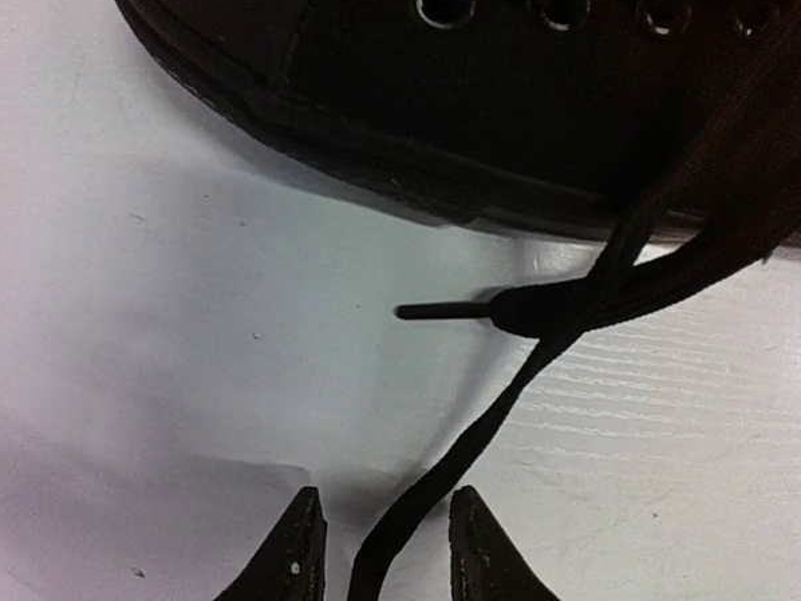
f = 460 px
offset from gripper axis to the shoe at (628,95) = 0.03 metres right, 0.09 metres up
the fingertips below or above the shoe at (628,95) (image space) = below
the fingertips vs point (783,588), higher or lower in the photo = higher
